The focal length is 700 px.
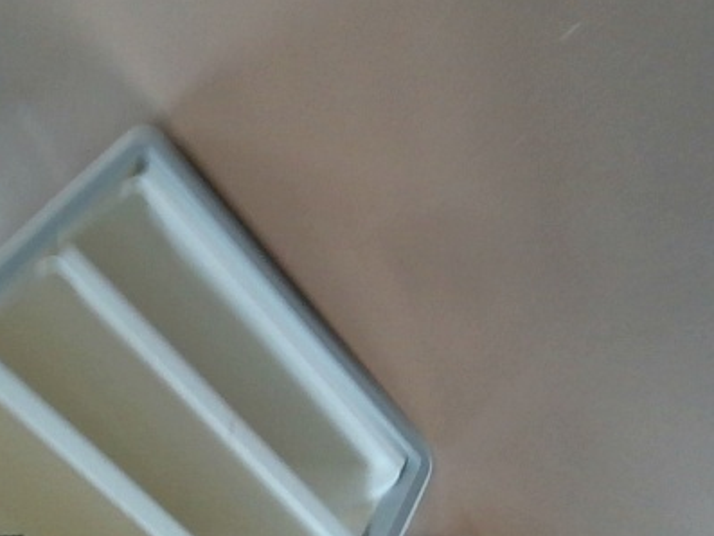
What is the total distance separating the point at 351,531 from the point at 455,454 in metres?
0.084

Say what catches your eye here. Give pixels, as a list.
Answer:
- drawer fronts (162, 468)

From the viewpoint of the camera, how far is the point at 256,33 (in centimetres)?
31.5

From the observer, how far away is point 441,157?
1.026 ft

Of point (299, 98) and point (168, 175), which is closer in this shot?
point (299, 98)

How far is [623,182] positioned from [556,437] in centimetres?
17.0

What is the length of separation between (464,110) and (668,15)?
79mm

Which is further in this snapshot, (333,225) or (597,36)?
(333,225)

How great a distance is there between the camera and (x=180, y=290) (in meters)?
0.432

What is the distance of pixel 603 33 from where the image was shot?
0.251 meters

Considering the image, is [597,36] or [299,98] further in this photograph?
[299,98]

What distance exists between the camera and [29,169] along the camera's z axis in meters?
0.474

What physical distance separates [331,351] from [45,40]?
0.243 meters

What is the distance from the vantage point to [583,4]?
0.248 meters

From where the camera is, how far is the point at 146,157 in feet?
1.214

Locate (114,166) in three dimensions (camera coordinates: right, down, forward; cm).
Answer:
(-12.6, -5.3, 35.2)

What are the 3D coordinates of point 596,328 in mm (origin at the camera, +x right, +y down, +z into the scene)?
(109, 28, 334)

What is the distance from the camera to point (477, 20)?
267 millimetres
